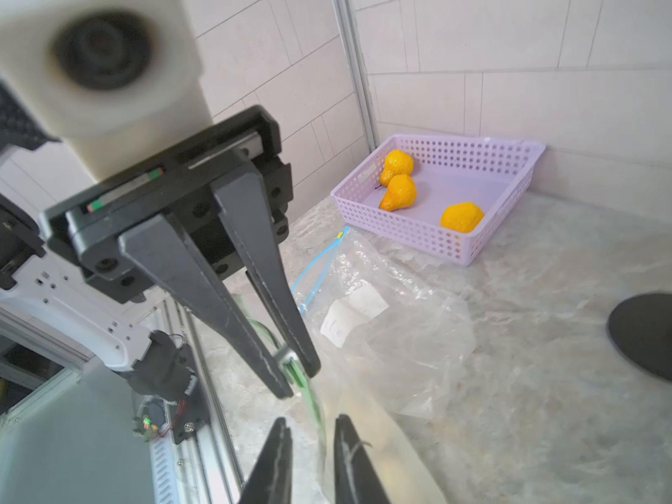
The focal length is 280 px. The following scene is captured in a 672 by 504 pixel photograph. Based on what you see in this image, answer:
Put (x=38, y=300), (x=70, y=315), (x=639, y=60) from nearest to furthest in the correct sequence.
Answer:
(x=38, y=300), (x=70, y=315), (x=639, y=60)

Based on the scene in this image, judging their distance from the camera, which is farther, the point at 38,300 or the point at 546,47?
the point at 546,47

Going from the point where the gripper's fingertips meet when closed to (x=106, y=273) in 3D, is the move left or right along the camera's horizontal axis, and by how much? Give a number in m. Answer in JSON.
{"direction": "left", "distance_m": 0.086}

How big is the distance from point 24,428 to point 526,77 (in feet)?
4.235

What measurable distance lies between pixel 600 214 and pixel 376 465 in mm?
530

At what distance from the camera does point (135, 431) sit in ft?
1.633

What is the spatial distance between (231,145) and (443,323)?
0.440m

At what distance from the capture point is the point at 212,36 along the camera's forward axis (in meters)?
0.621

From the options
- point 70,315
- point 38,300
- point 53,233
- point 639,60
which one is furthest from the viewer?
point 639,60

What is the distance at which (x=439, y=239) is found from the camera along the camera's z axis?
1.766ft

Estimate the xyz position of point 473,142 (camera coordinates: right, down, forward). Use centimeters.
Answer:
(28.8, -21.5, 64.3)

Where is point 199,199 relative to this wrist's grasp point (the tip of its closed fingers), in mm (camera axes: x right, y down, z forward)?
(-50, -76, 23)

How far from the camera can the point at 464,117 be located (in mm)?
649

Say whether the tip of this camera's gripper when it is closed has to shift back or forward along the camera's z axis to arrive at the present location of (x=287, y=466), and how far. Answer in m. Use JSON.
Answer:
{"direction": "back", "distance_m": 0.019}

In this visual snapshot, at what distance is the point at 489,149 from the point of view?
2.053 ft

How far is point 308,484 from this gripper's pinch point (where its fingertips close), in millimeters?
375

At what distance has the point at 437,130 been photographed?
72.5 cm

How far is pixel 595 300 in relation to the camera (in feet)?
1.417

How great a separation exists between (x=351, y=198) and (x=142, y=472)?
0.680 m

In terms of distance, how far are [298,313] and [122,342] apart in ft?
1.458

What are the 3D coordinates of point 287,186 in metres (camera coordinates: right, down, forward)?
(-0.027, -0.032, 0.152)

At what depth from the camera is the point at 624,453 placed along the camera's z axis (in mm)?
318

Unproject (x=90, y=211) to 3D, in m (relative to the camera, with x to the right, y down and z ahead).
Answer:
(-0.099, -0.015, 0.106)

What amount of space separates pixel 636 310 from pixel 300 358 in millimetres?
482

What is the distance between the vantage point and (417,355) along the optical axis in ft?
1.482

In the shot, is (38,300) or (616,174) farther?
(616,174)
